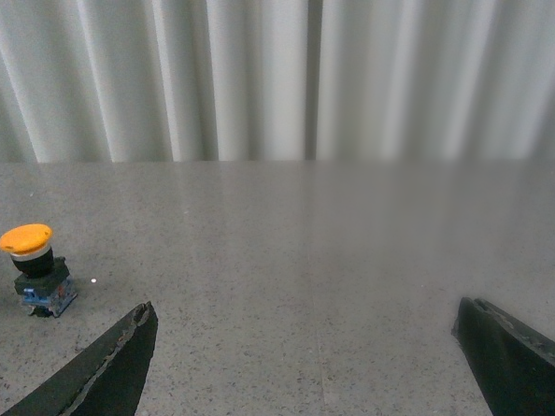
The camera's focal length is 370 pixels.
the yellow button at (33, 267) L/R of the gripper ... left
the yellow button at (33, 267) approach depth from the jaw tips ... 7 inches
